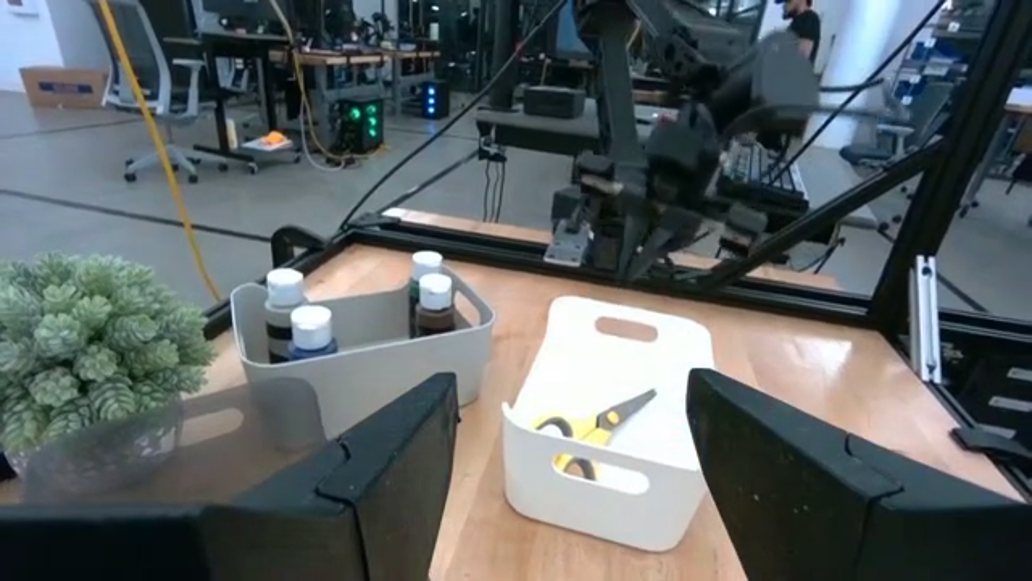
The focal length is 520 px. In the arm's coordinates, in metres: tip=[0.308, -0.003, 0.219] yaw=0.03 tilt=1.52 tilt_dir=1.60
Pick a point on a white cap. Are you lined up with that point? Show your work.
White cap: at (310, 317)
Spot straight below the gripper: below the image
Gap right in the image ≈ -0.147 m
Gap up in the image ≈ 0.235 m
Image right, in the arm's axes = (cos(yaw), sin(yaw)) = (cos(0.03), sin(0.03)) = (1.000, 0.030)
Image up, in the arm's axes = (-sin(yaw), cos(yaw)) = (-0.030, 1.000)
Move = gap right × image right + gap up × image up = -0.147 × (1.000, 0.030) + 0.235 × (-0.030, 1.000) = (-0.154, 0.231) m
Goal = tip + move = (0.308, -0.003) + (-0.154, 0.231) = (0.154, 0.228) m
Distance to move = √((-0.154)² + 0.231²) = 0.278 m
Lined up (within 0.02 m)? 0.278 ≥ 0.02, so no
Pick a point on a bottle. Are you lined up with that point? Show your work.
Bottle: at (284, 281)
Spot straight below the gripper: below the image
Gap right in the image ≈ -0.187 m
Gap up in the image ≈ 0.288 m
Image right, in the arm's axes = (cos(yaw), sin(yaw)) = (cos(0.03), sin(0.03)) = (1.000, 0.030)
Image up, in the arm's axes = (-sin(yaw), cos(yaw)) = (-0.030, 1.000)
Move = gap right × image right + gap up × image up = -0.187 × (1.000, 0.030) + 0.288 × (-0.030, 1.000) = (-0.196, 0.282) m
Goal = tip + move = (0.308, -0.003) + (-0.196, 0.282) = (0.112, 0.279) m
Distance to move = √((-0.196)² + 0.282²) = 0.343 m
Lined up (within 0.02 m)? 0.343 ≥ 0.02, so no
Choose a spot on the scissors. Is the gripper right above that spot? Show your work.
Scissors: at (592, 428)
Spot straight below the gripper: below the image
Gap right in the image ≈ 0.065 m
Gap up in the image ≈ 0.242 m
Image right, in the arm's axes = (cos(yaw), sin(yaw)) = (cos(0.03), sin(0.03)) = (1.000, 0.030)
Image up, in the arm's axes = (-sin(yaw), cos(yaw)) = (-0.030, 1.000)
Move = gap right × image right + gap up × image up = 0.065 × (1.000, 0.030) + 0.242 × (-0.030, 1.000) = (0.058, 0.244) m
Goal = tip + move = (0.308, -0.003) + (0.058, 0.244) = (0.366, 0.241) m
Distance to move = √(0.058² + 0.244²) = 0.251 m
Lined up (within 0.02 m)? 0.251 ≥ 0.02, so no
